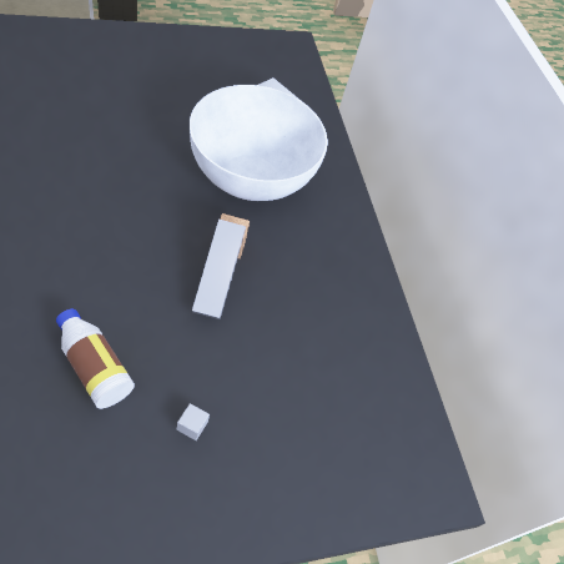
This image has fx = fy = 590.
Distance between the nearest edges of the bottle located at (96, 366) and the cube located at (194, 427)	7.7 cm
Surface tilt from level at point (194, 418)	0 degrees
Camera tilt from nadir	35 degrees
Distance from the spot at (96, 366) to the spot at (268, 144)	53.3 cm
